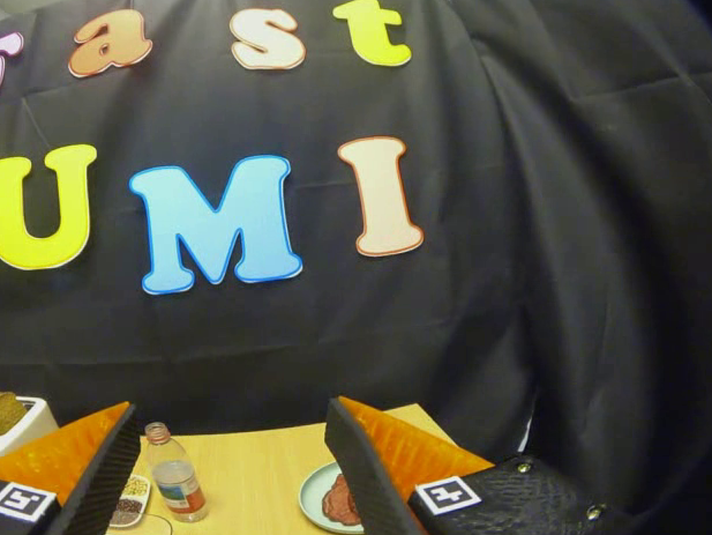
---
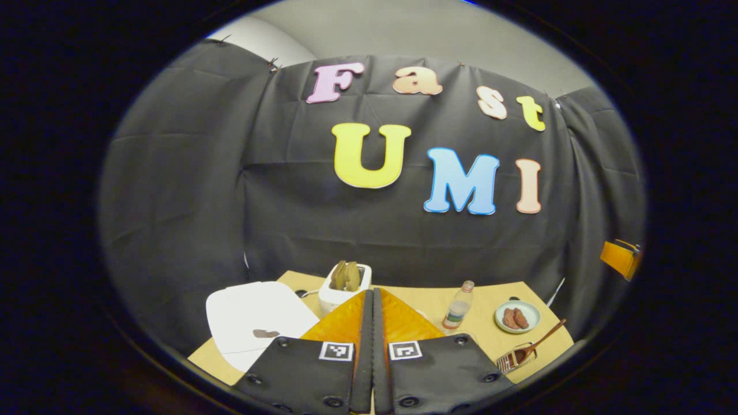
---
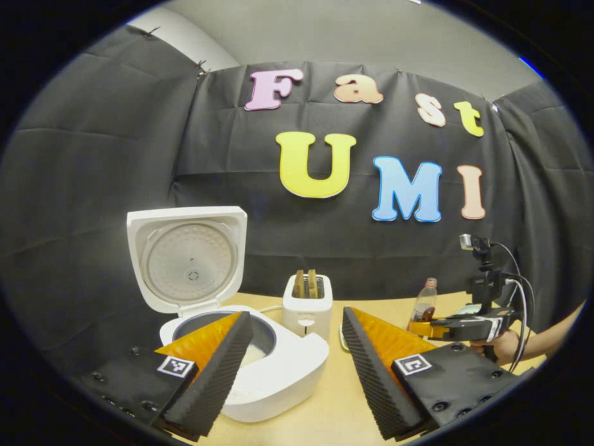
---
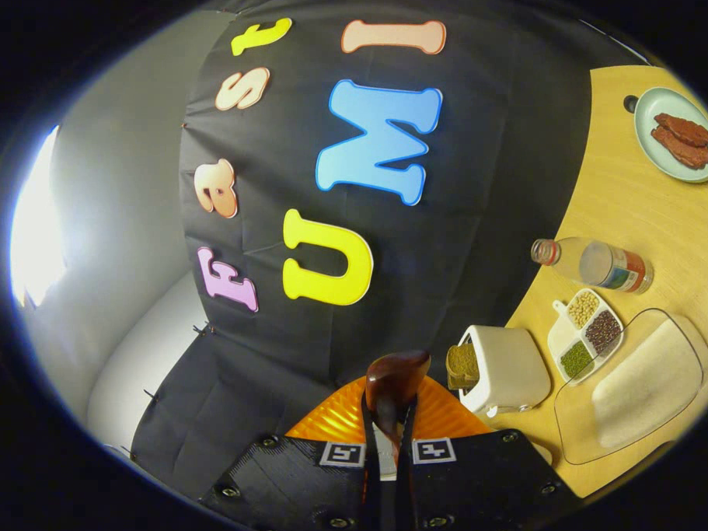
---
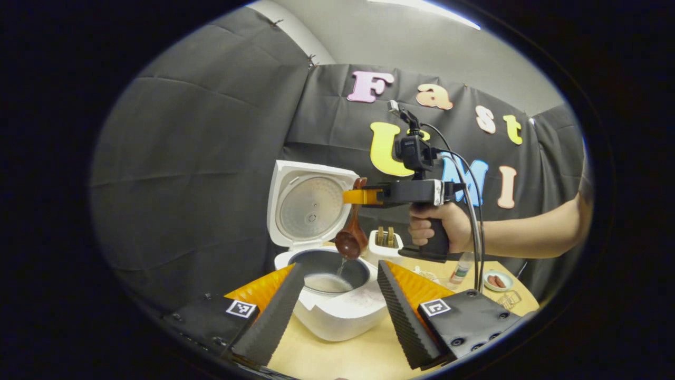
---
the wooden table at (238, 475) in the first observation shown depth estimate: 54 cm
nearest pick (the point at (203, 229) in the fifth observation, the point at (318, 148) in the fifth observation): the point at (203, 229) in the fifth observation
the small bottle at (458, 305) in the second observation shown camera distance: 39 cm
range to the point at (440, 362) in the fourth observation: 79 cm
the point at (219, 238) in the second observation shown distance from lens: 68 cm
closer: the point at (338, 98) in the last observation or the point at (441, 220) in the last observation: the point at (441, 220) in the last observation
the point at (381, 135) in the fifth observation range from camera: 89 cm
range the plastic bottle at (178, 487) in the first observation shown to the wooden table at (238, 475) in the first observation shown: 19 cm
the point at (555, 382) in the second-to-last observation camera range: 32 cm
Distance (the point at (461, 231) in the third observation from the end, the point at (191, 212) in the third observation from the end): 104 cm
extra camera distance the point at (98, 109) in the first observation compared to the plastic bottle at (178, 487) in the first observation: 25 cm
